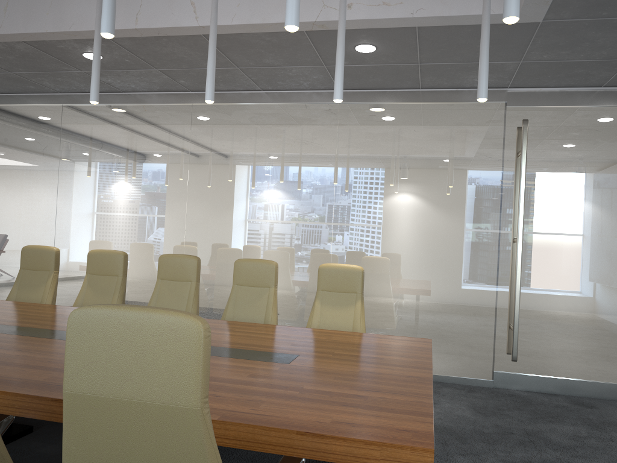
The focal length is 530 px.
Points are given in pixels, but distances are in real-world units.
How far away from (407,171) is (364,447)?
4901 millimetres

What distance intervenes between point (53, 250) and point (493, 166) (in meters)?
4.99

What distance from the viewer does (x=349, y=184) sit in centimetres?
667

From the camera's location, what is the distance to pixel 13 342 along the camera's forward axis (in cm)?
327

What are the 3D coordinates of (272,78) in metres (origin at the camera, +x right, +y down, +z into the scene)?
(-0.43, -1.82, 6.36)

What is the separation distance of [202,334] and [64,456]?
61 cm

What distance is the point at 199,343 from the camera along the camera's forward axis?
1.46 metres

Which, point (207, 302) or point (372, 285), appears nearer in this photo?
point (372, 285)

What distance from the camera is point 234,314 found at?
197 inches

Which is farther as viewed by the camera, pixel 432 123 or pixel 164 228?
pixel 164 228

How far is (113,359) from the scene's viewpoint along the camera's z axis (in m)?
1.52

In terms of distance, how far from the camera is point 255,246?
22.7 ft

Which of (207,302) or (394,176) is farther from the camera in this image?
(207,302)

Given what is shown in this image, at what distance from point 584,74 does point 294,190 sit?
3.50m

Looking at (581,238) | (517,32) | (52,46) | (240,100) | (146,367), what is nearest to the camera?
(146,367)

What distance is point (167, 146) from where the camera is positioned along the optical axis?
724cm

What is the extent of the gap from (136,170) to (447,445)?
17.3 feet

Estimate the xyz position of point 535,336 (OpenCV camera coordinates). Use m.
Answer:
(2.63, 1.22, 6.19)

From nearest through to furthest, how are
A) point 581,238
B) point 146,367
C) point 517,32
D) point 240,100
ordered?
point 146,367 < point 517,32 < point 581,238 < point 240,100

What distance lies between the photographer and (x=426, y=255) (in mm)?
6446

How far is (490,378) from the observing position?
625 cm

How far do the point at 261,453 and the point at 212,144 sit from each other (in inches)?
169

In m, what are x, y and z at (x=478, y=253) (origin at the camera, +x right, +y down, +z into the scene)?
(2.01, 0.26, 6.32)
